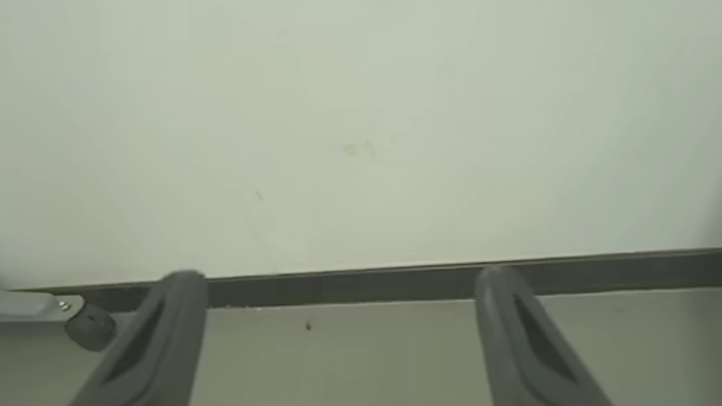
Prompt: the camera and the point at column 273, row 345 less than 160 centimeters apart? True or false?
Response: true

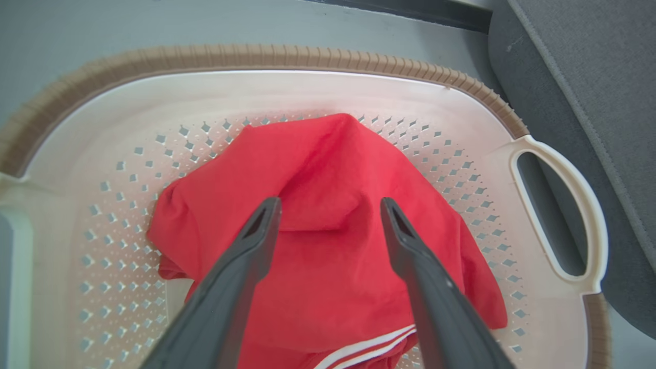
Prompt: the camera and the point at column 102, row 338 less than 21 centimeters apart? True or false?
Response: true

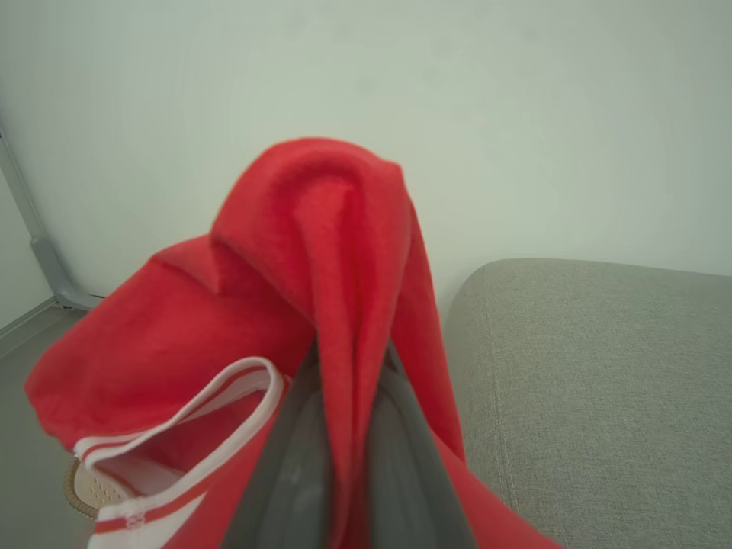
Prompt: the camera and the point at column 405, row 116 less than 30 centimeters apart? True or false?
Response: false

